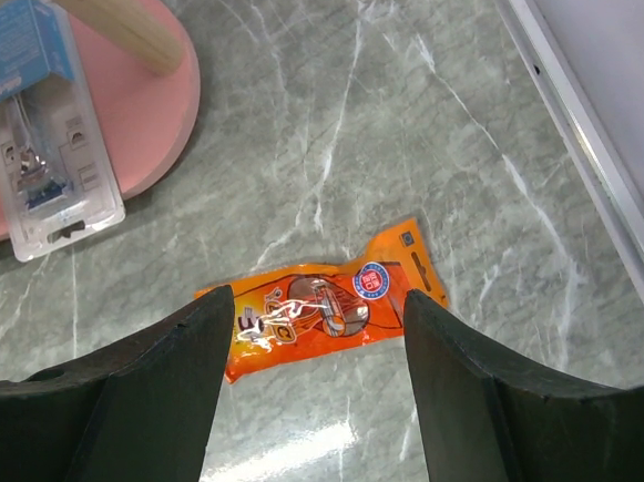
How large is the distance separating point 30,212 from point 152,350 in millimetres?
322

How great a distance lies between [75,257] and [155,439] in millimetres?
338

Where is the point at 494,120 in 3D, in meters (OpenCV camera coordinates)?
(0.123, -0.086, 0.306)

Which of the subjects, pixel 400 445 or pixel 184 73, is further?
pixel 184 73

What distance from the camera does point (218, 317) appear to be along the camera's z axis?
0.432ft

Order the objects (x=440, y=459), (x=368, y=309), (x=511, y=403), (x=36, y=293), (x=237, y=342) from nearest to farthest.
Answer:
(x=511, y=403), (x=440, y=459), (x=368, y=309), (x=237, y=342), (x=36, y=293)

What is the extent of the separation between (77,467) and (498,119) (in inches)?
12.38

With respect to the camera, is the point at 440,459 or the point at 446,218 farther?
the point at 446,218

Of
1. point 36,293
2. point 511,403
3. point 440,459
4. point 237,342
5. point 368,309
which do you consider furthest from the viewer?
point 36,293

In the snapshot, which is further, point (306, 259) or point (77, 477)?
point (306, 259)

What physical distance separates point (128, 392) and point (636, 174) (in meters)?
0.35

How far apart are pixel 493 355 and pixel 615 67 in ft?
0.98

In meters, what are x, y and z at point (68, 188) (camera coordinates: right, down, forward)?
(-0.195, -0.040, 0.336)

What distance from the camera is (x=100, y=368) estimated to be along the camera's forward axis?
8.1 centimetres

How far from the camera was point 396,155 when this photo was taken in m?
0.32

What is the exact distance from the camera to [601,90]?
30.5 centimetres

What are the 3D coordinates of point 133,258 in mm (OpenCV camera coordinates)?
(-155, 15, 361)

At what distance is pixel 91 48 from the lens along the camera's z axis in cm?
34.7

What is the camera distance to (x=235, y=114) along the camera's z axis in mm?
348

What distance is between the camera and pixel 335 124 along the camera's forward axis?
1.085 ft

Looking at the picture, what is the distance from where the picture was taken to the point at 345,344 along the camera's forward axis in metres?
0.31

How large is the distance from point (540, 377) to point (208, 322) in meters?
0.08

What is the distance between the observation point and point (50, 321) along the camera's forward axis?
0.38 metres
